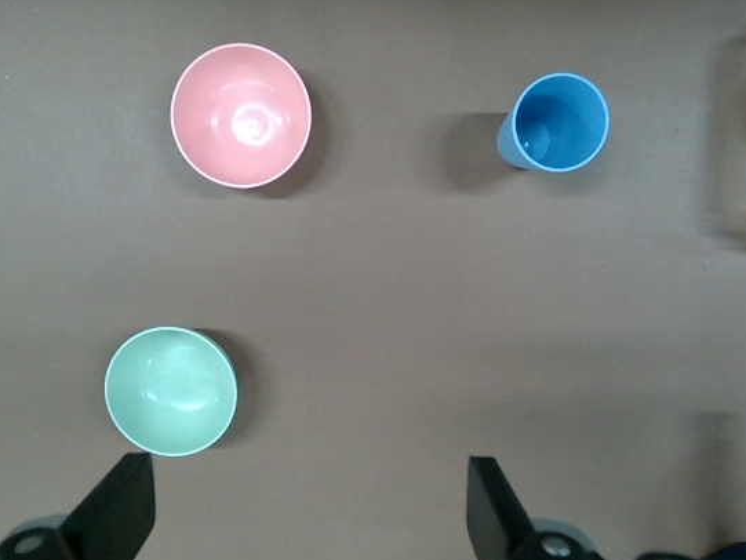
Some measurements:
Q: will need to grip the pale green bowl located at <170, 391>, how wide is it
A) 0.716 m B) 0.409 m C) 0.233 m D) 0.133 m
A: D
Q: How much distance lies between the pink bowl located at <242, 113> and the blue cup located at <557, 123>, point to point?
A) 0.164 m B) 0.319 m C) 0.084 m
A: B
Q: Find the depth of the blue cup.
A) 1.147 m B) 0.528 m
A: B
